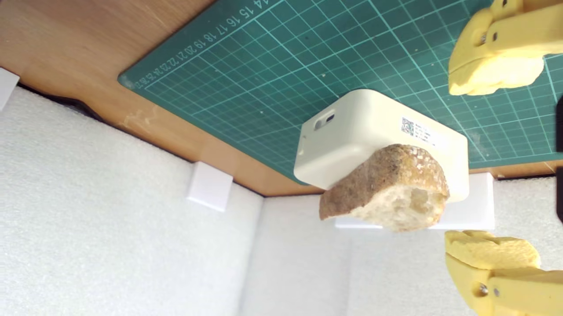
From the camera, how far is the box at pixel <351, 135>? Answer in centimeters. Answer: Looking through the camera, the box at pixel <351, 135> is about 26.9 centimeters away.
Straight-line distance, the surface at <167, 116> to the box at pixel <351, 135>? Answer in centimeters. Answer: From the surface at <167, 116> to the box at pixel <351, 135> it is 25.4 centimeters.
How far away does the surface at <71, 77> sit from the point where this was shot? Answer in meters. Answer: The estimated depth of the surface at <71, 77> from the camera is 0.377 meters.
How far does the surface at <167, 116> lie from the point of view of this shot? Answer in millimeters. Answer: In camera coordinates, the surface at <167, 116> has a depth of 422 millimeters.
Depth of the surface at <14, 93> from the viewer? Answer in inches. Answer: In camera coordinates, the surface at <14, 93> has a depth of 15.6 inches.
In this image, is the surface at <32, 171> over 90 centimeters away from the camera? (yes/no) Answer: No.
